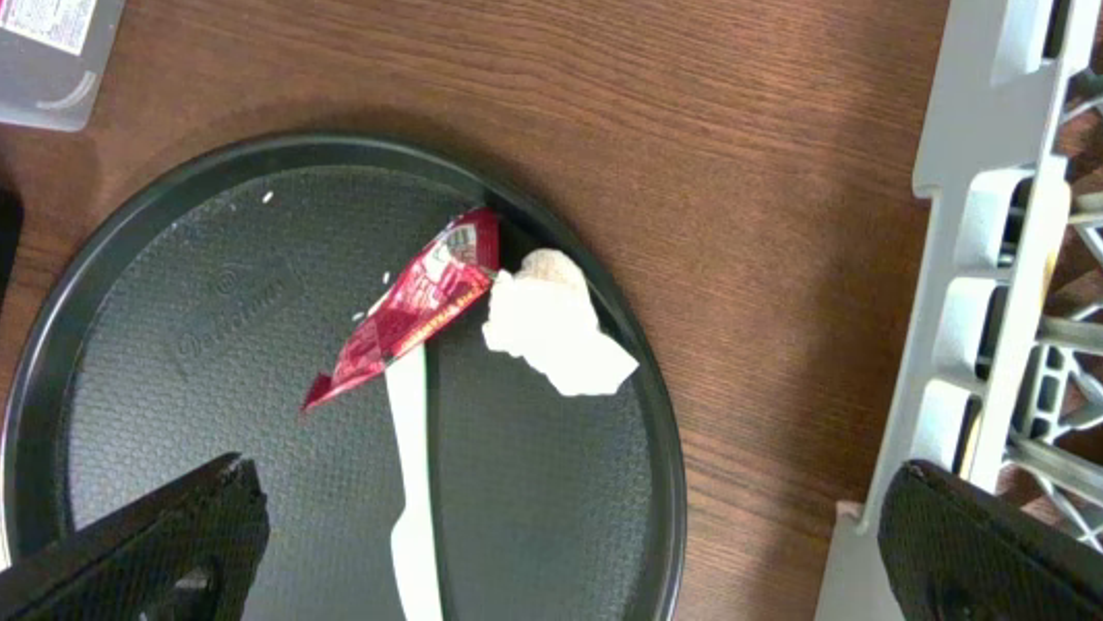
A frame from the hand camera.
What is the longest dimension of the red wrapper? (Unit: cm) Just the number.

13.5

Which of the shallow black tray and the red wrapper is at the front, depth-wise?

red wrapper

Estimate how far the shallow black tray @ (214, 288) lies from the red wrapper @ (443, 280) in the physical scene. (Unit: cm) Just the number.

14.8

